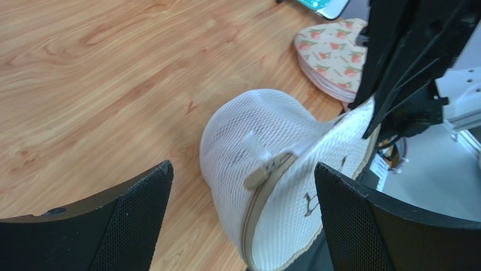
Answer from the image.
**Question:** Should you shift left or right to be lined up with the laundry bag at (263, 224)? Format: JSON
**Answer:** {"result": "right"}

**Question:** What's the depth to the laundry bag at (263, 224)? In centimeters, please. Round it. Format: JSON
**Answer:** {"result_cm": 15}

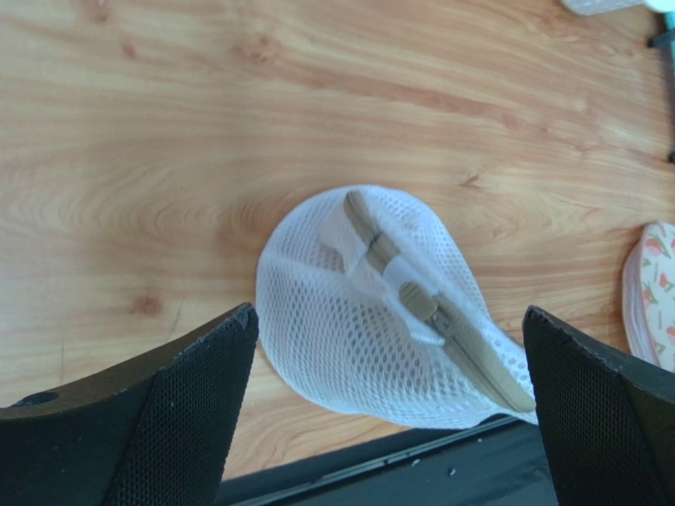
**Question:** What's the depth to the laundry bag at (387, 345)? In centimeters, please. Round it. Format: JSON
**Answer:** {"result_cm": 20}

